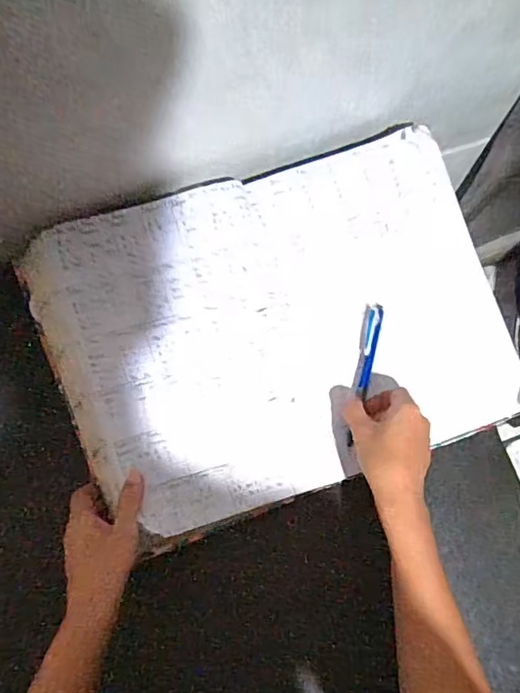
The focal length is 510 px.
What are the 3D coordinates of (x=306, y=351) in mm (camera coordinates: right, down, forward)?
(45, 8, 499)

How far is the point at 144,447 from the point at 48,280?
0.581 ft

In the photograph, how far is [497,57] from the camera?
1.745 ft

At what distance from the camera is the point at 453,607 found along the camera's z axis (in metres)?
0.364

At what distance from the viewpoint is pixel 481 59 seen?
0.525 metres

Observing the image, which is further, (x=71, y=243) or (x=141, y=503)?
(x=71, y=243)

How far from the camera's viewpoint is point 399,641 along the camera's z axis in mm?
370

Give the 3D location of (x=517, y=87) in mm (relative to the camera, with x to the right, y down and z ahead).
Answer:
(282, -276, 588)

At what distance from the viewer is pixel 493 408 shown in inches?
19.05

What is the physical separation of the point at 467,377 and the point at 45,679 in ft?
1.452

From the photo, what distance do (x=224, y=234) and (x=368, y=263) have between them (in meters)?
0.144

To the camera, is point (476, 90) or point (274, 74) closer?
point (274, 74)

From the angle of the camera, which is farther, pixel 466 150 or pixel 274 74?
pixel 466 150

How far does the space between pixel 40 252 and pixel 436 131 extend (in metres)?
0.445

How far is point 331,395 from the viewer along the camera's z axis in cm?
49.1

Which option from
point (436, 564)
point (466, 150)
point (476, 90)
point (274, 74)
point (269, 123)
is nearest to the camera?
point (436, 564)

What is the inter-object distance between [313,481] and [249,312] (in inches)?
6.80

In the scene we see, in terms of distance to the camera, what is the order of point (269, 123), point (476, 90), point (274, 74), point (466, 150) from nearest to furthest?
point (274, 74) < point (269, 123) < point (476, 90) < point (466, 150)

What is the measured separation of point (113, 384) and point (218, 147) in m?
0.234

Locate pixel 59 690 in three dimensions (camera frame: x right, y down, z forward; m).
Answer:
(-0.145, 0.248, 0.343)

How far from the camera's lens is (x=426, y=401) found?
0.503m

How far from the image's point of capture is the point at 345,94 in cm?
49.6

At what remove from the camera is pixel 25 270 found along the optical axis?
1.661 ft
